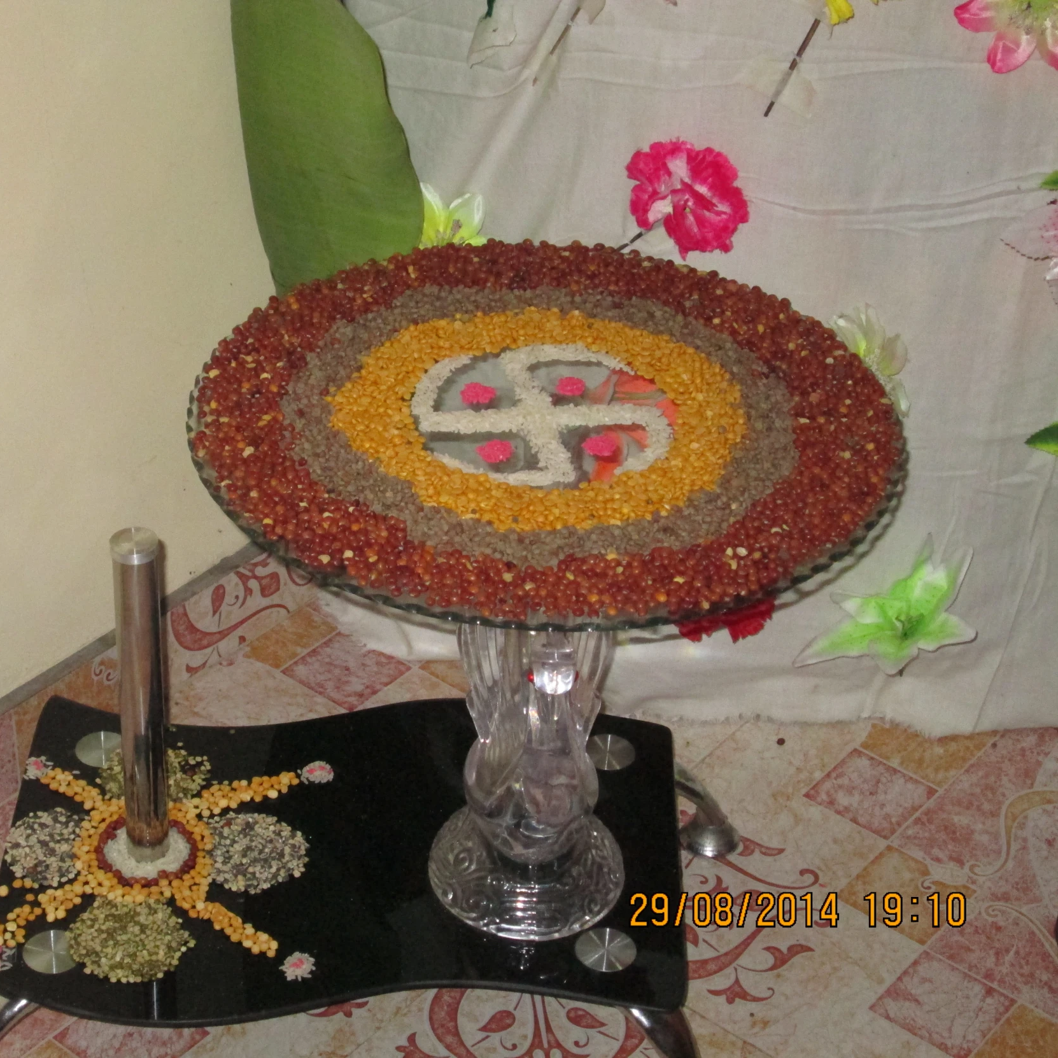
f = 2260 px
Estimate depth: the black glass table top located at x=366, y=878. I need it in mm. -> roughly 1639 mm
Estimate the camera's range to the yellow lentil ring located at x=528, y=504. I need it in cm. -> roughly 142.3 cm
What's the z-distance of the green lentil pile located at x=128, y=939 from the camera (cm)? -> roughly 156.3 cm
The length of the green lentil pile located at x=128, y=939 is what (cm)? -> roughly 8.7 cm
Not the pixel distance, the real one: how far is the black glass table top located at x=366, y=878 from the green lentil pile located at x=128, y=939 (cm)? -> roughly 18.4 cm
